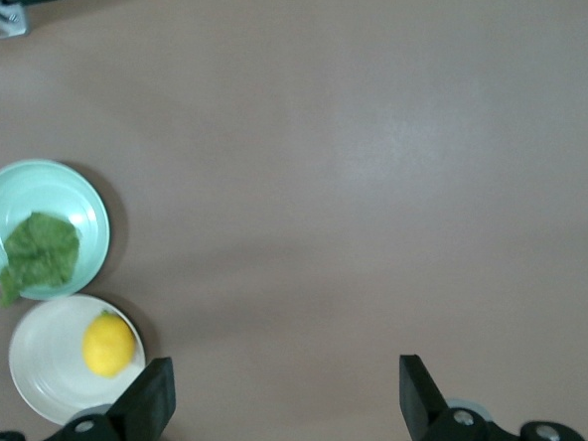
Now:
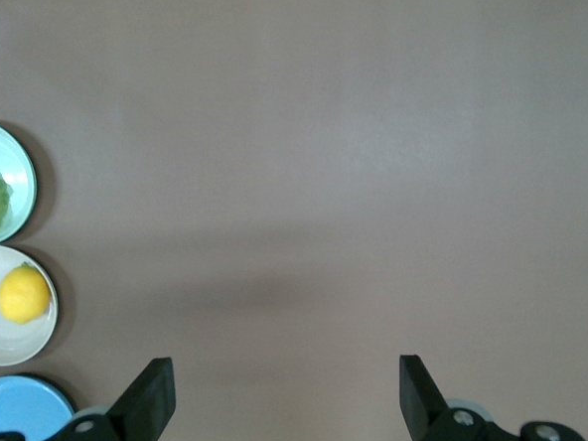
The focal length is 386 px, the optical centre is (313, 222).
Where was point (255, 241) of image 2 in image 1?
[352, 255]
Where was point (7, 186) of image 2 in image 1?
[76, 230]
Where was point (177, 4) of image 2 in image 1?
[241, 14]
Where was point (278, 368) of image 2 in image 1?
[390, 388]
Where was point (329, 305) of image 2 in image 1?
[438, 312]
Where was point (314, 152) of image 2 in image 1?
[404, 152]
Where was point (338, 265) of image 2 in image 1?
[443, 269]
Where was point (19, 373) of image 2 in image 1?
hidden
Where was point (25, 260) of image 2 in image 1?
[104, 307]
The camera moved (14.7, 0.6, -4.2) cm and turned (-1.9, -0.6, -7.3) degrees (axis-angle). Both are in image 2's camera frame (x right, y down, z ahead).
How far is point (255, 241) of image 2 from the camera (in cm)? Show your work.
Match in image 1: (352, 255)
Lens distortion: small
Corrected for the turn = (352, 255) rotated by (1.9, 0.6, 7.3) degrees = (352, 247)
Parallax in x = 352 - 255 = 97 px
Pixels from centre = 352 - 313 = 39 px
Depth = (focal length × move right - pixels from centre × move ahead) / parallax = (386 × 14.7 - 39 × (-4.2)) / 97 = (5674.2 - (-163.8)) / 97 = 5838 / 97 = 60.2 cm
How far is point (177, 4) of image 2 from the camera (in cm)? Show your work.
Match in image 1: (241, 14)
Lens distortion: small
Corrected for the turn = (241, 14) rotated by (1.9, 0.6, 7.3) degrees = (272, -10)
Parallax in x = 272 - 177 = 95 px
Pixels from centre = 272 - 313 = -41 px
Depth = (focal length × move right - pixels from centre × move ahead) / parallax = (386 × 14.7 - (-41) × (-4.2)) / 95 = (5674.2 - 172.2) / 95 = 5502 / 95 = 57.9 cm
